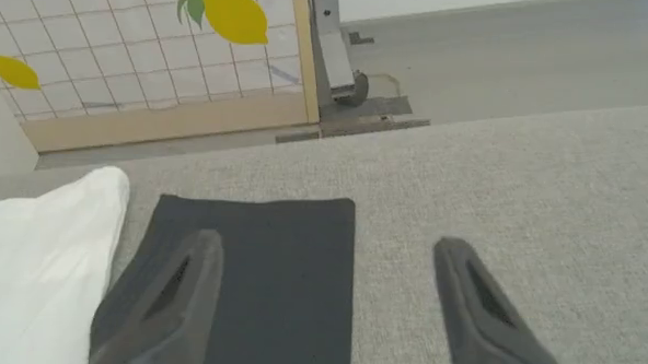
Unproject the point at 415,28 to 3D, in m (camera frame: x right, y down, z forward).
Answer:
(0.177, -0.295, 1.052)

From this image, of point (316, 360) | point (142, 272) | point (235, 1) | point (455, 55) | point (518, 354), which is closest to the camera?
point (518, 354)

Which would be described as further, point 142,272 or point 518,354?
point 142,272

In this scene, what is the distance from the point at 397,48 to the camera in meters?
1.022

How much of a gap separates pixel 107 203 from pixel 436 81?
764mm

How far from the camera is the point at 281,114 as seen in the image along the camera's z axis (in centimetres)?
86.9

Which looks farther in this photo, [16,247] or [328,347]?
[16,247]

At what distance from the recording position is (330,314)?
0.220 meters

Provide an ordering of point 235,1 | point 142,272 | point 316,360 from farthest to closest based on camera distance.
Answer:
point 235,1, point 142,272, point 316,360

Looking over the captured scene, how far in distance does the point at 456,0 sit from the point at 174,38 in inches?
19.65

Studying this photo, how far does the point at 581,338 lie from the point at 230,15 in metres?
0.648

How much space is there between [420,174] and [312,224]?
2.74 inches

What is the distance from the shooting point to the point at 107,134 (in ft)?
2.862

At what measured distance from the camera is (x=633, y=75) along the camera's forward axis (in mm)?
910

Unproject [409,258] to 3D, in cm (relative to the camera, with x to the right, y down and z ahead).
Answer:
(3.9, 3.5, 24.2)

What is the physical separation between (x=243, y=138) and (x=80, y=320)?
26.21 inches

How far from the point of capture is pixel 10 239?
0.262 metres

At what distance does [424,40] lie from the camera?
103.0 cm

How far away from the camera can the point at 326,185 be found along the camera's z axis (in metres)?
0.284

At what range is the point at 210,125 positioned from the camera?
875mm

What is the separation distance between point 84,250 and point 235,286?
0.255 feet

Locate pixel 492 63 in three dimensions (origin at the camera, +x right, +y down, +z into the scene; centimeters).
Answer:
(29.7, -20.8, 96.3)

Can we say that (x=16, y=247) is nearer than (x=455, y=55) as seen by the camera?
Yes
